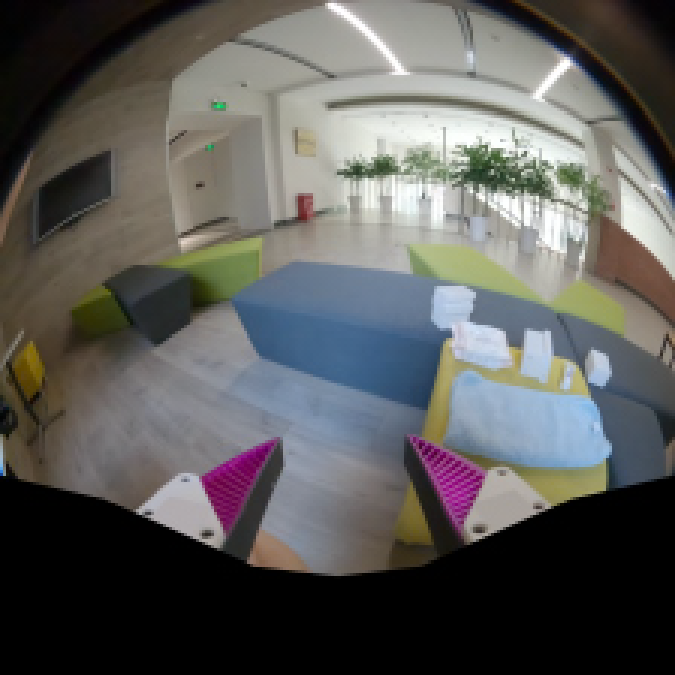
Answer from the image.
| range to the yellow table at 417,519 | 17.3in |
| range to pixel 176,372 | 47.6in |
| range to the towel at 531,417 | 14.1in |
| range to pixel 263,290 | 41.1in |
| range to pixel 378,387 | 38.9in |
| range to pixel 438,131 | 195.9in |
